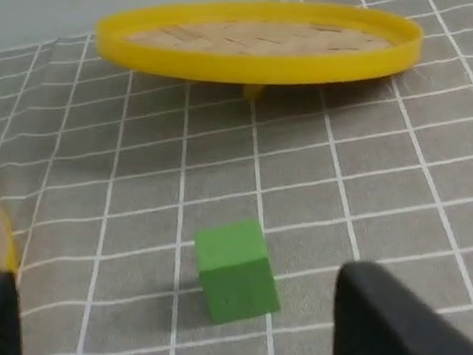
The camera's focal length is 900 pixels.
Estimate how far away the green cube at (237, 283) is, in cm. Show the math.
True span ≈ 4.6 cm
Opposite edges: (225, 225), (245, 318)
Apparent span = sqrt((245 - 225)^2 + (318 - 225)^2) = 95 px
Depth = focal length * true span / apparent span = 900 * 4.6 / 95 = 43.6 cm
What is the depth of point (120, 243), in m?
0.526
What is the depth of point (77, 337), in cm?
46.3
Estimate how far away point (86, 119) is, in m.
0.675
